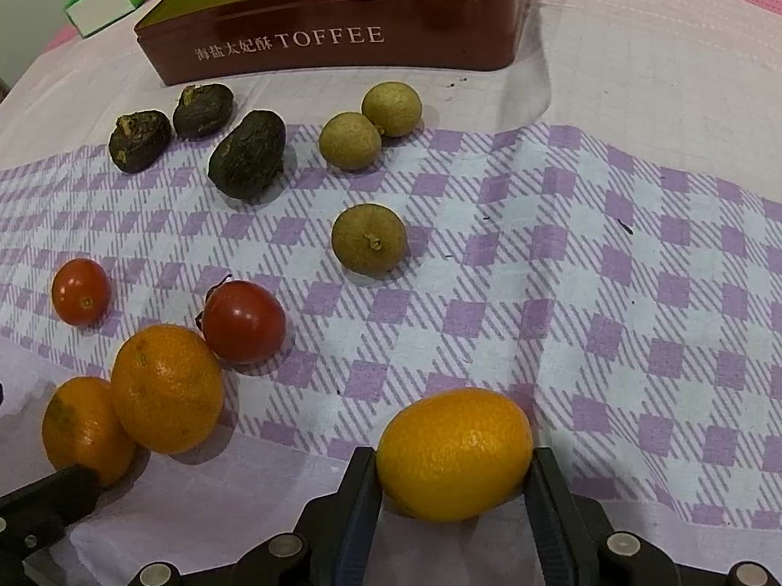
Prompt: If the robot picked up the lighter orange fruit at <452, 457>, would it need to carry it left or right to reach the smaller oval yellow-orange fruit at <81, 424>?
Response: Left

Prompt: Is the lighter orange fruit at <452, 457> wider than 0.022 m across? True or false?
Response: True

